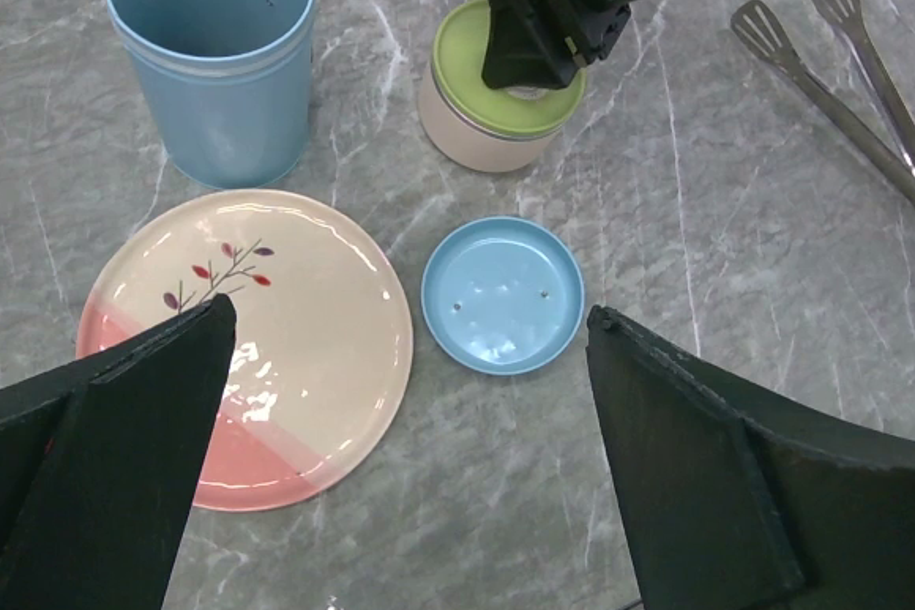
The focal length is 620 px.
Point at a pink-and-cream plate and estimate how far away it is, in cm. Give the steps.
Location: (270, 383)
Opposite edges: (159, 216), (357, 464)
Size in pixels = sqrt((357 - 159)^2 + (464 - 216)^2) = 317 px
Real size ≈ 20.9 cm
Distance = focal length * real size / size in pixels = 620 * 20.9 / 317 = 40.9 cm
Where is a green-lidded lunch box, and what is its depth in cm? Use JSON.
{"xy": [483, 122], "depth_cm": 42.8}
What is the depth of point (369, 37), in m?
0.514
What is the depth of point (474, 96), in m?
0.430
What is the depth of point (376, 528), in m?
0.391
